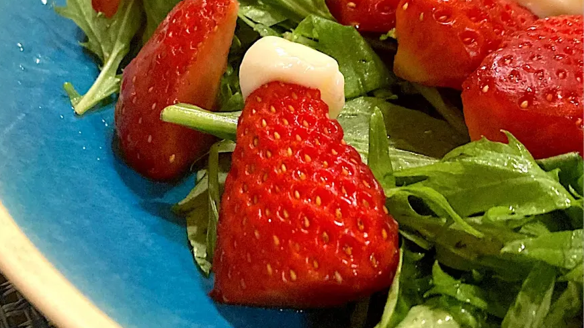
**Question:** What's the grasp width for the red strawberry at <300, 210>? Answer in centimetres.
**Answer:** About 2.8cm.

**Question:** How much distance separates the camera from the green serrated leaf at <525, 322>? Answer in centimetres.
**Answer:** About 19.8cm.

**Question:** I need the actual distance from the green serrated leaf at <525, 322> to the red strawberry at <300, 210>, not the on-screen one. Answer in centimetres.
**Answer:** About 4.0cm.

